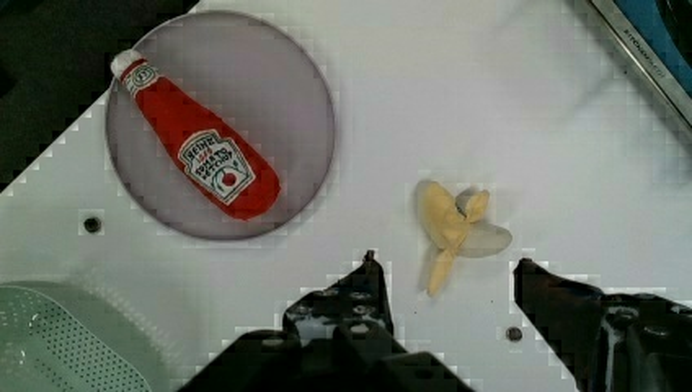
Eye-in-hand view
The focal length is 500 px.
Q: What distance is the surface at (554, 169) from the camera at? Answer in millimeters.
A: Looks like 584 mm.
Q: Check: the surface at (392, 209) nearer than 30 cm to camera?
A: No
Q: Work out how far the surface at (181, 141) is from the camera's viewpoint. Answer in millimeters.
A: Maybe 491 mm.
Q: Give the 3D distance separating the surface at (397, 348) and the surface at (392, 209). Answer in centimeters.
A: Just about 47.9 cm.
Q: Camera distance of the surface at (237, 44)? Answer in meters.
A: Roughly 0.555 m.
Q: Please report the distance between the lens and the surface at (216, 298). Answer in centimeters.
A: I'd estimate 57.4 cm.
